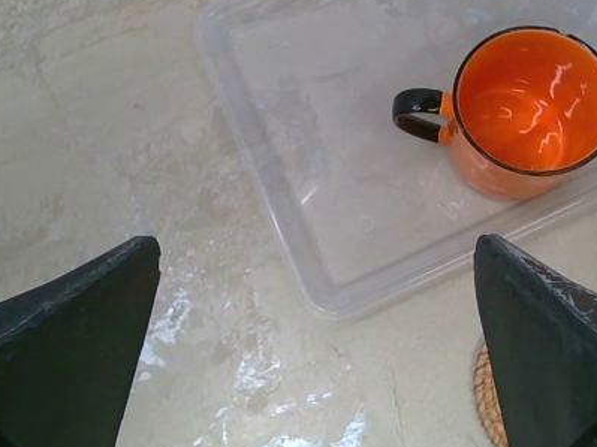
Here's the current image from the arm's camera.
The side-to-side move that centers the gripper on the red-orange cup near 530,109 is 13.3 centimeters right.
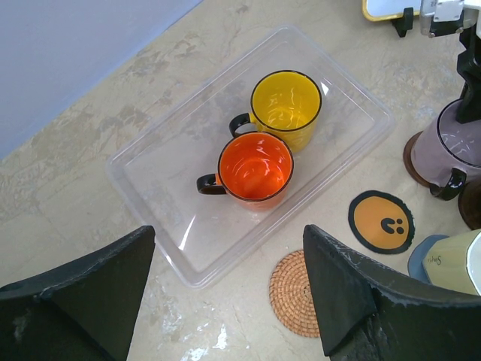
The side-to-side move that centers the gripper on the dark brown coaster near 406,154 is 24.1 centimeters right.
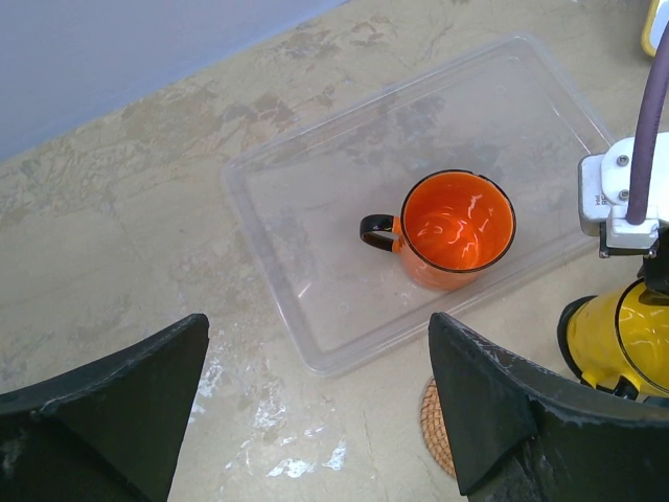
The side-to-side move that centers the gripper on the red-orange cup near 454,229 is 12.1 centimeters right.
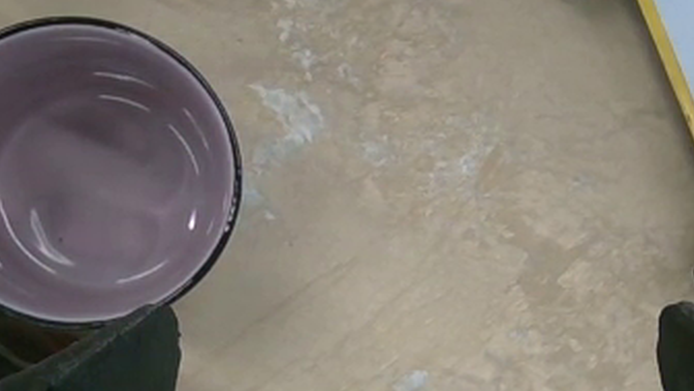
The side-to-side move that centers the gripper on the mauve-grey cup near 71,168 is 13.2 centimeters left.
